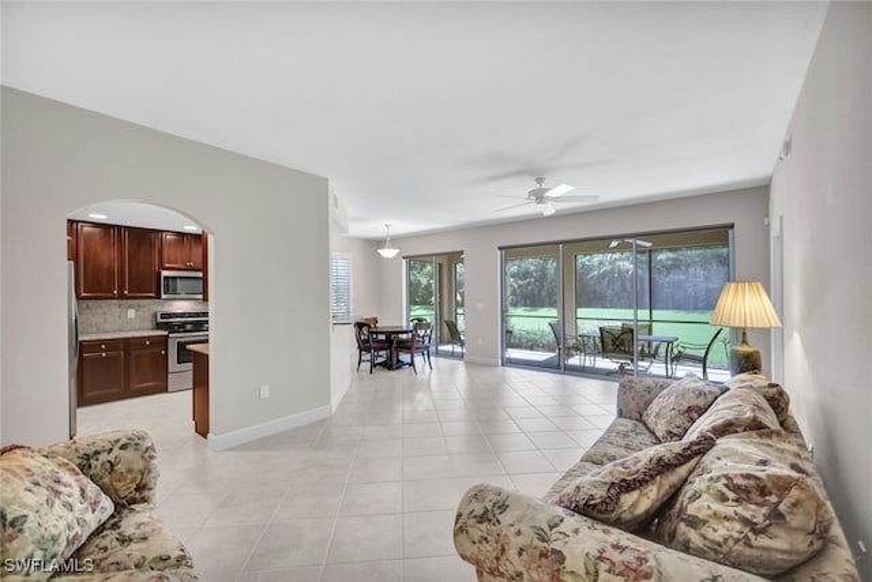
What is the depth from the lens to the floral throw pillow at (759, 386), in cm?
186.8
